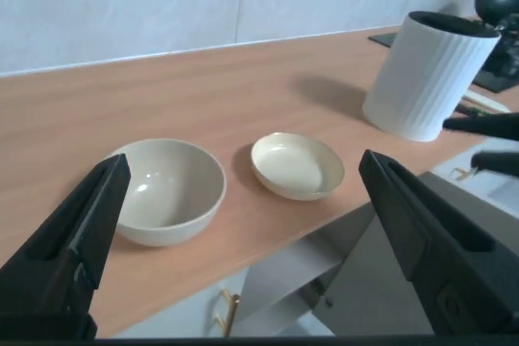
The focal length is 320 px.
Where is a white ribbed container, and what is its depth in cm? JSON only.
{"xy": [425, 78], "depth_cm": 48.1}
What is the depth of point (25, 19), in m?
0.542
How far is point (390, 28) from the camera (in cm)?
110.7
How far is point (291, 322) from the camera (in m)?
0.918
